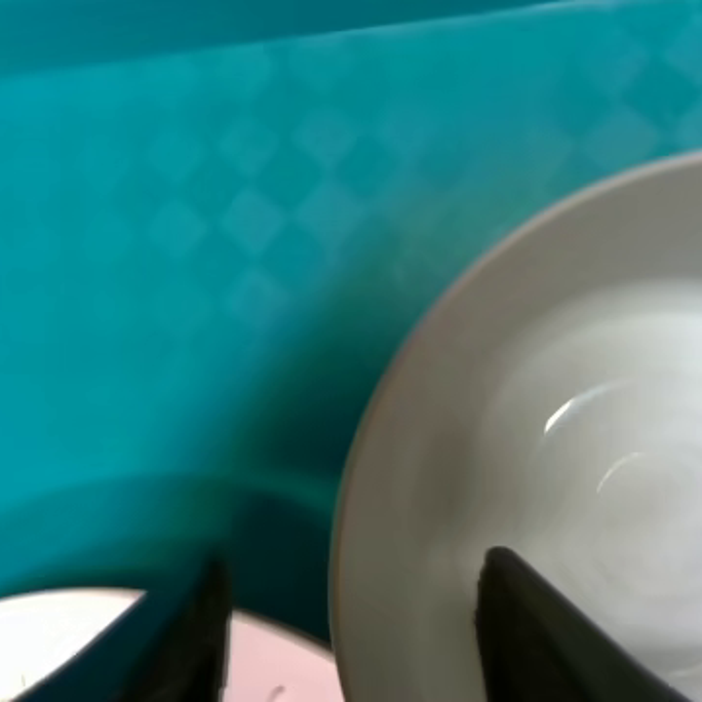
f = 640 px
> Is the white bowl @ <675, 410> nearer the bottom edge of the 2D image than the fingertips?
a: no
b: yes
a
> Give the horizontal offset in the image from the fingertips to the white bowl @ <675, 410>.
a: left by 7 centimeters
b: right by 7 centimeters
b
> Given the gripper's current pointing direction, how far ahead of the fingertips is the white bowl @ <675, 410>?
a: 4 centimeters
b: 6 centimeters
a
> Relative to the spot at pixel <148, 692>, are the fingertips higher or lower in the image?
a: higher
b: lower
a
